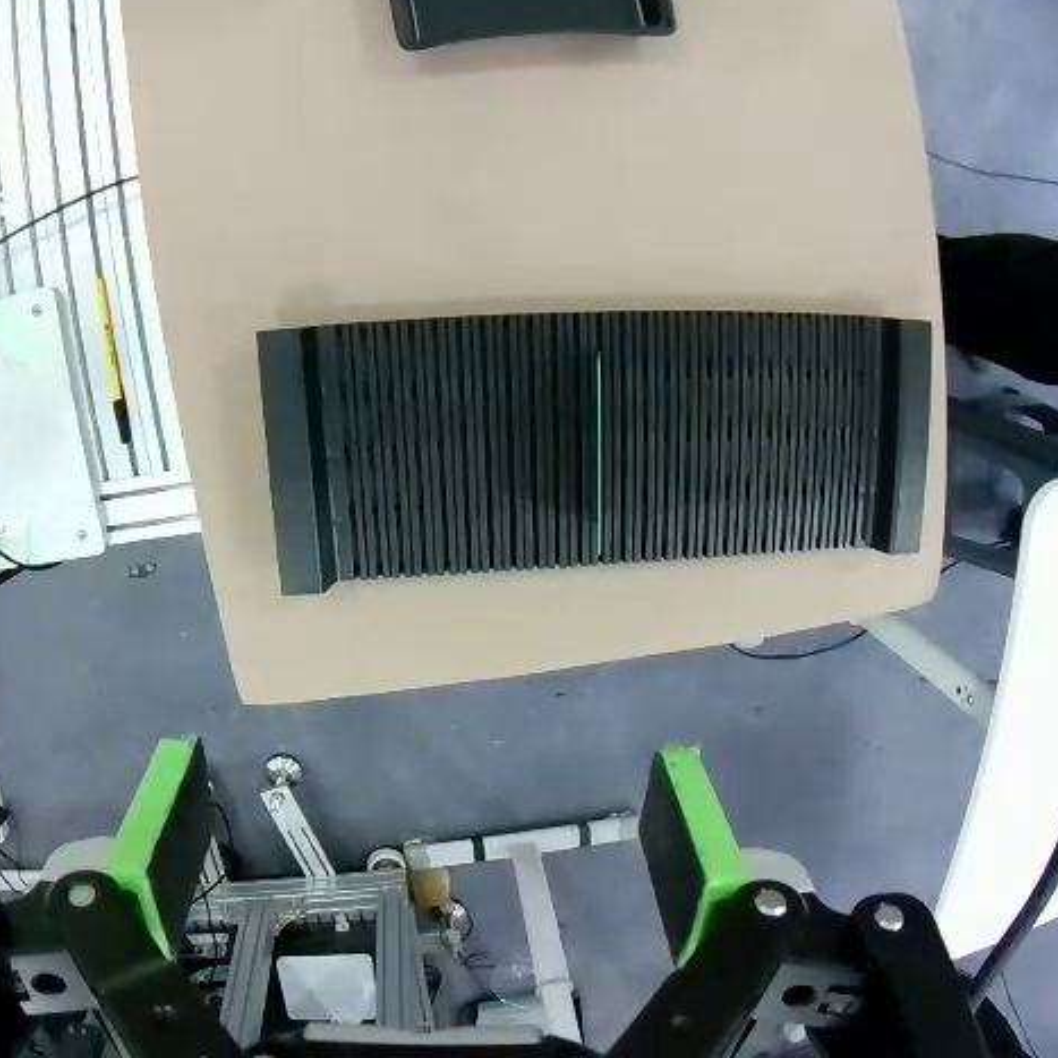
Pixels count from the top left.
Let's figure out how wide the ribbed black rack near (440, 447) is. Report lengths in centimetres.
The ribbed black rack near (440, 447): about 17.6 cm.
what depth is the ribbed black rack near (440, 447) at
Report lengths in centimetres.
It's about 54.8 cm away.
